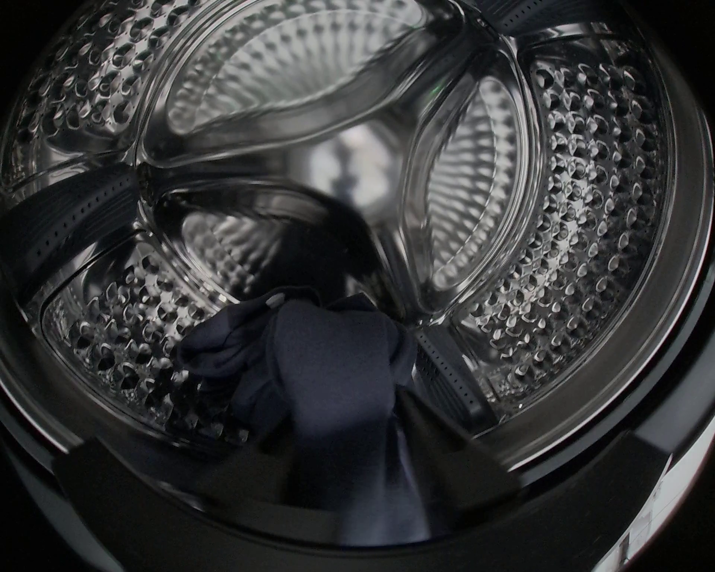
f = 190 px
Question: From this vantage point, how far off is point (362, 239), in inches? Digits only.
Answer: 8.6

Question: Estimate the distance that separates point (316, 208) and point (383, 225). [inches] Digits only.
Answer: 2.9

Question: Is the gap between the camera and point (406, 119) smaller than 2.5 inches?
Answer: no

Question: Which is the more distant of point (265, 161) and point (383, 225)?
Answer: point (383, 225)

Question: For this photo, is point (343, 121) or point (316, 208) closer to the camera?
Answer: point (343, 121)

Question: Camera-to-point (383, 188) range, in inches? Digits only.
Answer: 7.3

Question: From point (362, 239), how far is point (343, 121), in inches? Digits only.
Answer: 4.8

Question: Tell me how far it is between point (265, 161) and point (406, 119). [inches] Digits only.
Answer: 5.5

